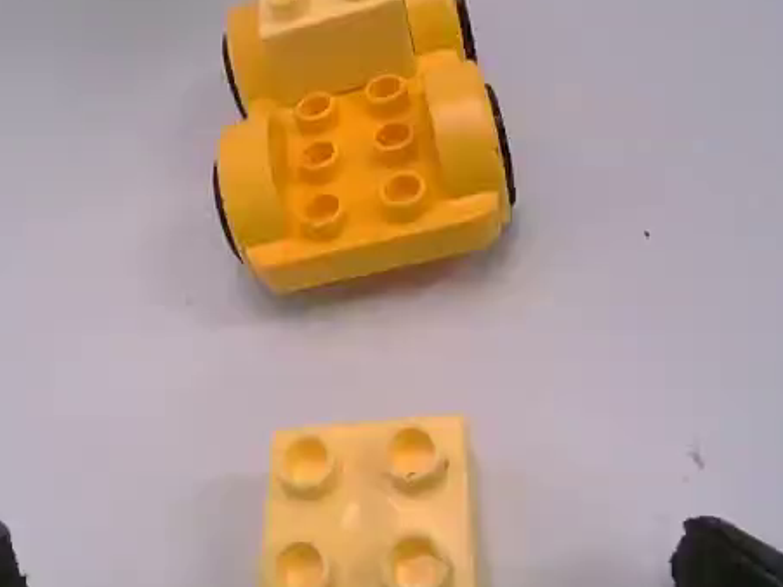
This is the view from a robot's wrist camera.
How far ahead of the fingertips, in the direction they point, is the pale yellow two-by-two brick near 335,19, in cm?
8.5 centimetres

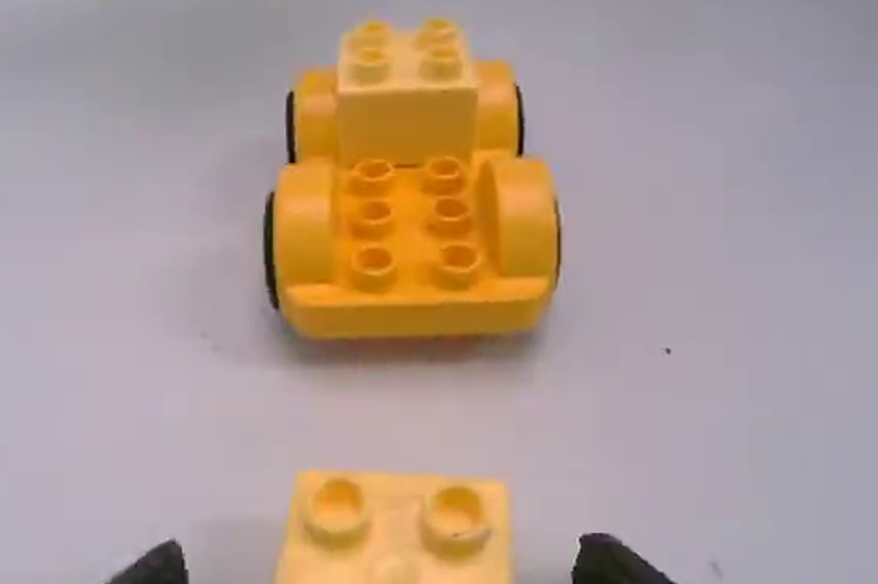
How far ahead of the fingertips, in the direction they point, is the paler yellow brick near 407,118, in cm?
7.7 centimetres

